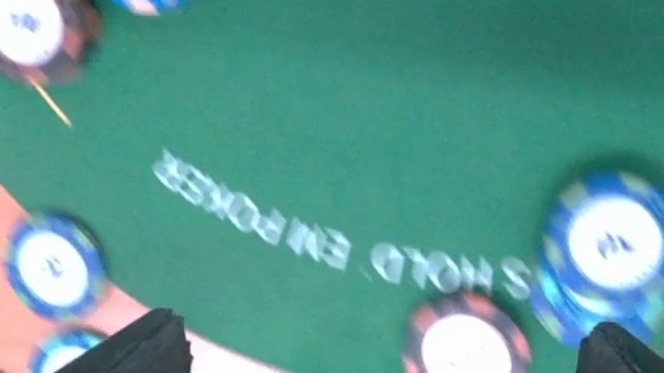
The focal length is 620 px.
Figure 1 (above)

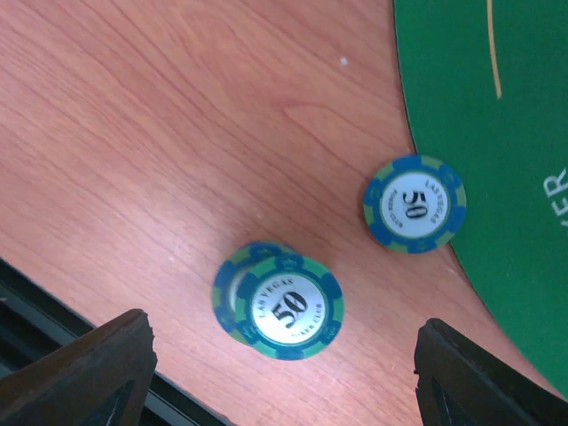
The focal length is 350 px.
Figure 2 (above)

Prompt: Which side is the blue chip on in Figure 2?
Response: right

